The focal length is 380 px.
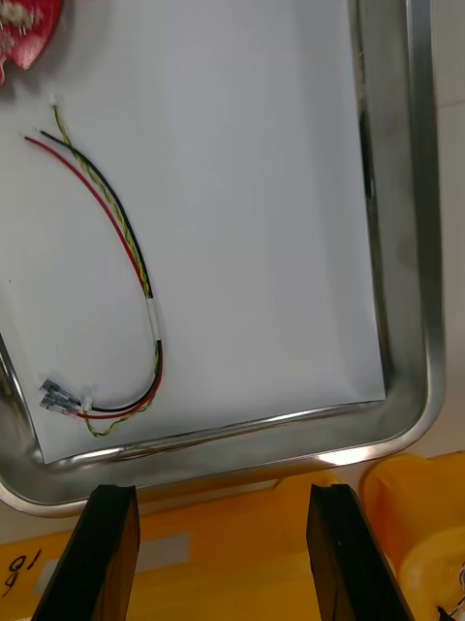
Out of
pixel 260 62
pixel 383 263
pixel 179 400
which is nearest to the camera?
pixel 260 62

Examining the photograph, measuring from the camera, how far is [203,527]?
234mm

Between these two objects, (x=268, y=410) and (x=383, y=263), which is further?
(x=268, y=410)

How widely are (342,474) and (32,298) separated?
0.22m

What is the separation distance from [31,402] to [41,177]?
0.13 metres

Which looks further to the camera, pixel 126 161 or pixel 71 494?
pixel 71 494

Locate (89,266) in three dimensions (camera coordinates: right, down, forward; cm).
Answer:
(-7.2, -2.4, 20.5)

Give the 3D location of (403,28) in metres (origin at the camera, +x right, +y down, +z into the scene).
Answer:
(0.075, -0.117, 0.157)

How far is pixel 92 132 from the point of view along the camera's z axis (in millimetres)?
186

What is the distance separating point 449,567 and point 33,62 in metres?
0.32

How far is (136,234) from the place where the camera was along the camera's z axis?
201 mm

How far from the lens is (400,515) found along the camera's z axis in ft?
0.72

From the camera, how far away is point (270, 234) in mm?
204

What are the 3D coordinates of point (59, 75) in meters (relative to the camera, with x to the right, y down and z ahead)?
(-0.078, -0.111, 0.178)

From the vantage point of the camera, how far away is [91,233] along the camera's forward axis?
0.20 meters

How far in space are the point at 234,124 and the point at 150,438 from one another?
0.607ft

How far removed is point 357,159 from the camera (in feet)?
0.64

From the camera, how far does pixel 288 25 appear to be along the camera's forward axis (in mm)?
177

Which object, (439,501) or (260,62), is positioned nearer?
(260,62)

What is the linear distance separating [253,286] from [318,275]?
0.120ft

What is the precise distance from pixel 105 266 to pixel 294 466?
0.499 ft

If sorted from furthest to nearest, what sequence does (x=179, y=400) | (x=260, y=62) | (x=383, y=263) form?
(x=179, y=400)
(x=383, y=263)
(x=260, y=62)

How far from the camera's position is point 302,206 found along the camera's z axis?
7.92 inches
